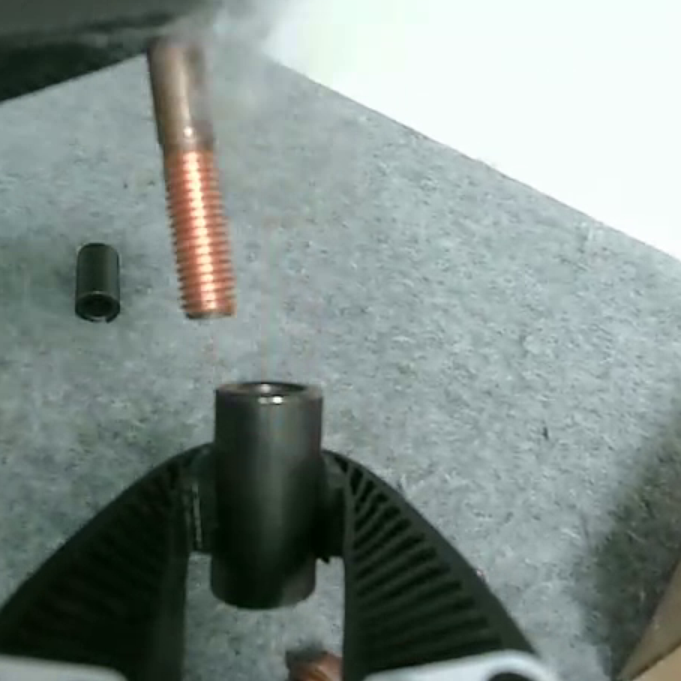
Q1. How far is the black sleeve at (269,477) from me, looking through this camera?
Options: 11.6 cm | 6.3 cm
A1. 11.6 cm

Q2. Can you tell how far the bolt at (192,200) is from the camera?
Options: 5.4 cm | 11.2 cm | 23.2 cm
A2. 11.2 cm

